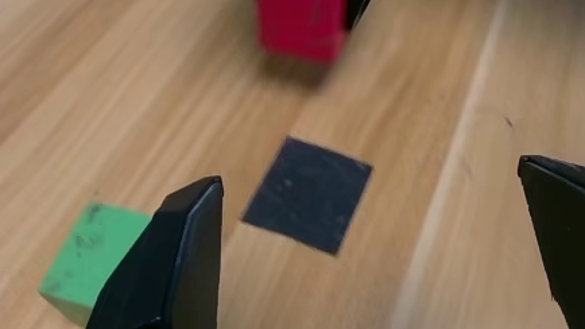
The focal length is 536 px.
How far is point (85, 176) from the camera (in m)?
0.270
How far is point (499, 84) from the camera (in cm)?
30.4
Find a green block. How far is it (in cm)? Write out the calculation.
Position in the image: (93, 262)
Opposite edges: (57, 308), (121, 208)
Size in the image = sqrt((121 - 57)**2 + (308 - 208)**2) = 119 px
Real size ~ 4.4 cm
Depth = focal length * real size / size in the image = 536 * 4.4 / 119 = 19.8 cm
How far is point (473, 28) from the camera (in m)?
0.330
